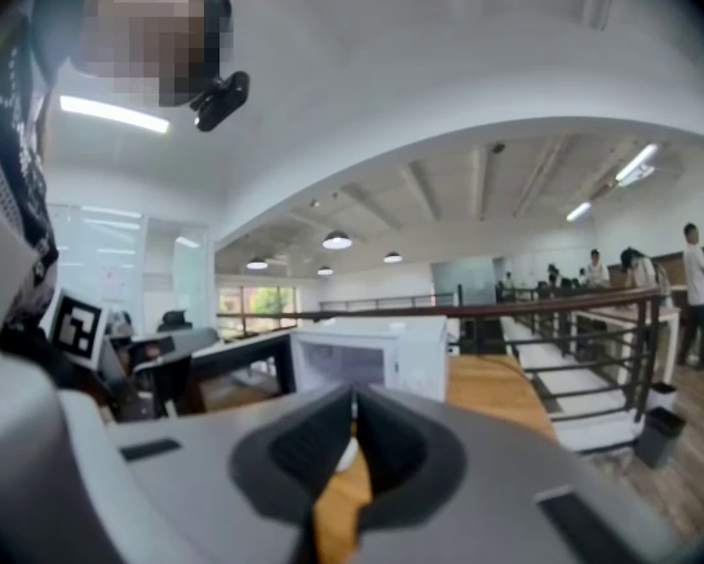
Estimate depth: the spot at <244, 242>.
About 5.01 meters.
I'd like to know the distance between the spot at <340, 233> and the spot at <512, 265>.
Roughly 4.07 meters.
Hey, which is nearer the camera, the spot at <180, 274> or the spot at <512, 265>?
The nearer one is the spot at <180, 274>.
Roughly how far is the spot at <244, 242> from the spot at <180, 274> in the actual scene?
2.50 meters or so.
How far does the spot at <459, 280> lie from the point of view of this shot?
The depth is 4.61 meters.
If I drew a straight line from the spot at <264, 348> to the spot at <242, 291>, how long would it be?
That's roughly 5.22 meters.
